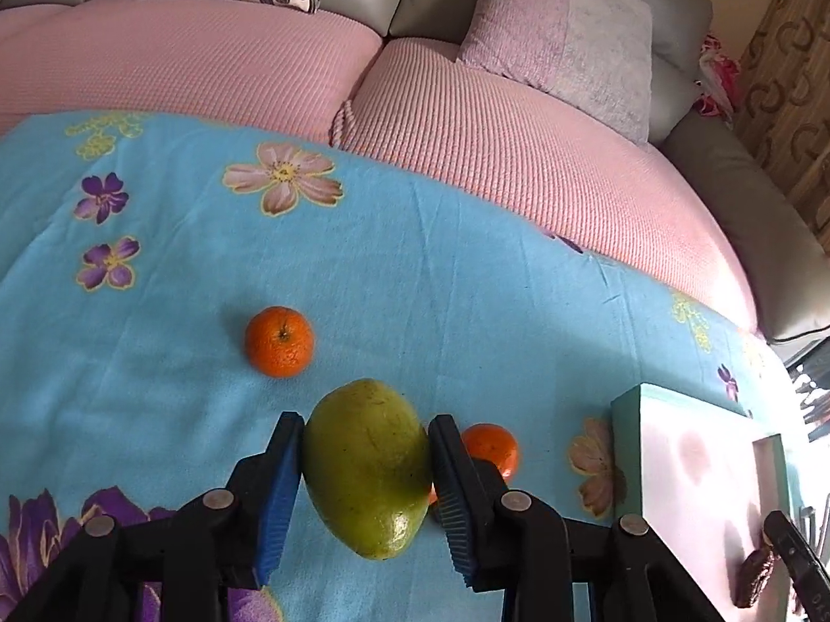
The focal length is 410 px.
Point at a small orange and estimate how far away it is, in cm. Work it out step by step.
Location: (280, 336)
Edge pixels: (279, 306), (279, 377)
Size in the image = 377 - 306 = 71 px
Physical size ≈ 3.6 cm
Distance = focal length · physical size / size in the image = 410 · 3.6 / 71 = 20.8 cm
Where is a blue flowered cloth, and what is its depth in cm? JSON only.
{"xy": [49, 368], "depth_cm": 16.7}
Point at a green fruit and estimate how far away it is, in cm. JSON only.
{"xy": [367, 457], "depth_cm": 9.8}
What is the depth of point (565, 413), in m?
0.239
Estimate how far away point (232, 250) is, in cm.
24.0
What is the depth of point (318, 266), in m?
0.251
